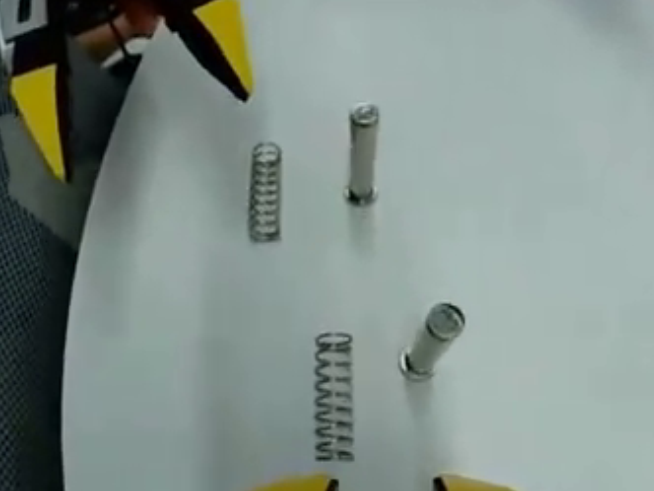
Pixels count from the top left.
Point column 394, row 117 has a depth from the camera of 24.3 cm.
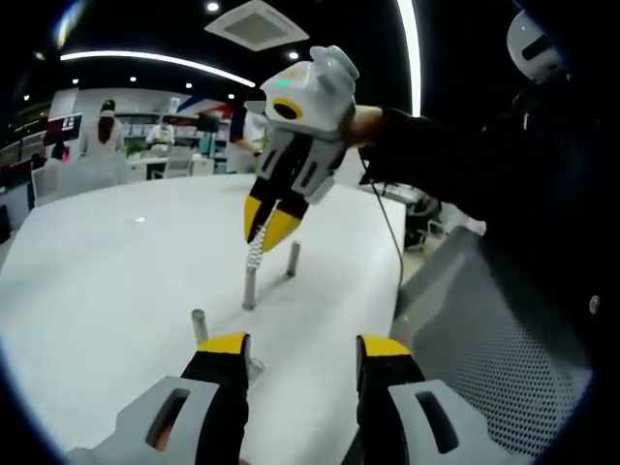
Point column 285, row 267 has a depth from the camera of 35.4 cm.
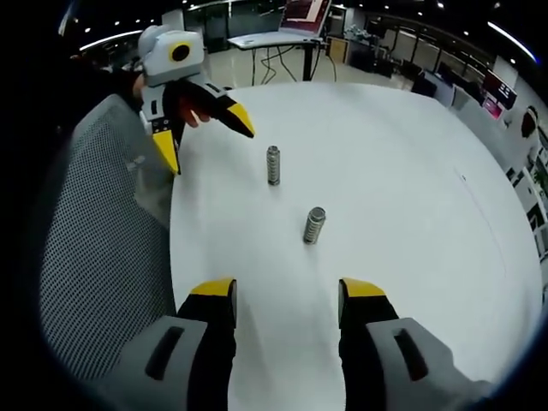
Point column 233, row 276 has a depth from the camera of 17.7 cm.
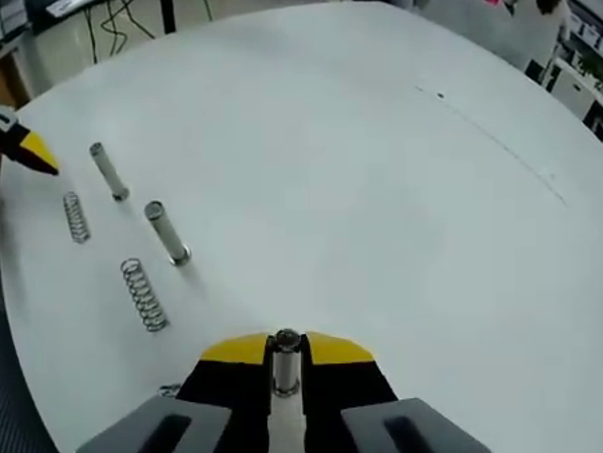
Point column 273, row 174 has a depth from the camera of 24.4 cm.
